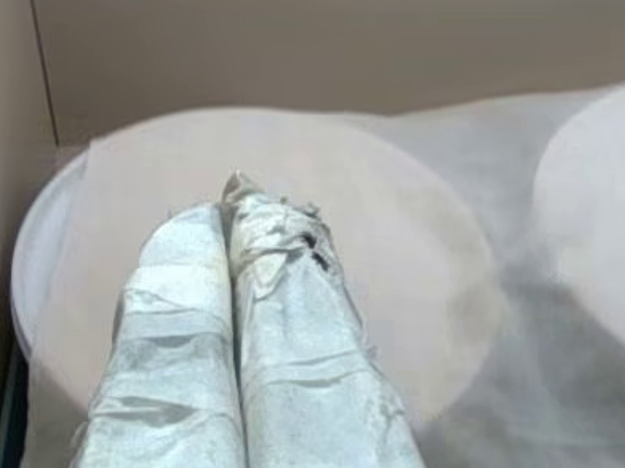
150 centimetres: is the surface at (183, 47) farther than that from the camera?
No.

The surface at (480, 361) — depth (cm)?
About 48.8 centimetres.

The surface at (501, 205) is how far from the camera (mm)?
Maybe 559 millimetres.

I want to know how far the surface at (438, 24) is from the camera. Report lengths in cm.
The surface at (438, 24) sits about 68.4 centimetres away.

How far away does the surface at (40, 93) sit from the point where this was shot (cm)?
Its depth is about 64.6 centimetres.

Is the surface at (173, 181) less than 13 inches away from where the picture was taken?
No.

